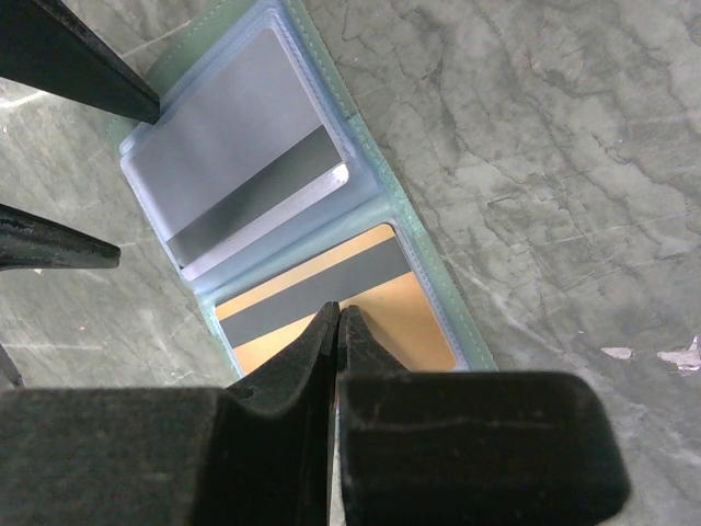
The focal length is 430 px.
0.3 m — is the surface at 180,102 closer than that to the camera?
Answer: Yes.
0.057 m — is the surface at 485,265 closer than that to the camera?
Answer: No.
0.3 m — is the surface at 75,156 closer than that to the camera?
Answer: Yes.
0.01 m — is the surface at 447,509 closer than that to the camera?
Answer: No.
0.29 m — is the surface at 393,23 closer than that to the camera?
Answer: Yes.
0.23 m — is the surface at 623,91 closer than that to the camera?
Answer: Yes.
